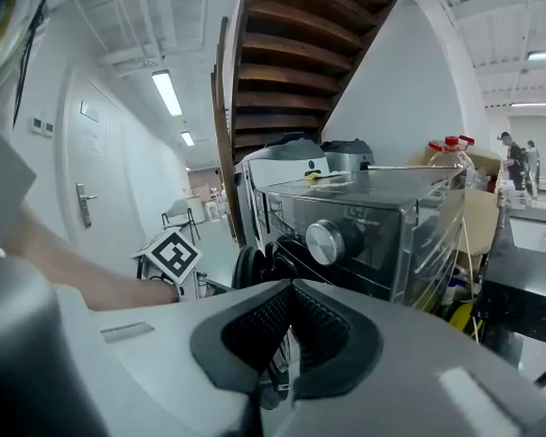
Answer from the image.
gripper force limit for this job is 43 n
### How far into the scene is the machine at (370, 224), counting from the camera, in centimeters? Just the number.
14.5

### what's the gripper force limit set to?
43 n

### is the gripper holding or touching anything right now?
no, there's nothing between its fingers.

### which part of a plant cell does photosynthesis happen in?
the chloroplast

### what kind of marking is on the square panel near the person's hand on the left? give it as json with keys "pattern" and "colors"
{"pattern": "blocky geometric marker", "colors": ["black", "white"]}

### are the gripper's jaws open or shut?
the gripper looks closed, with its fingertips together.

### Next: depth of point (183, 256) minus depth of point (347, 262). (in centimeters) Just the number.
3.5

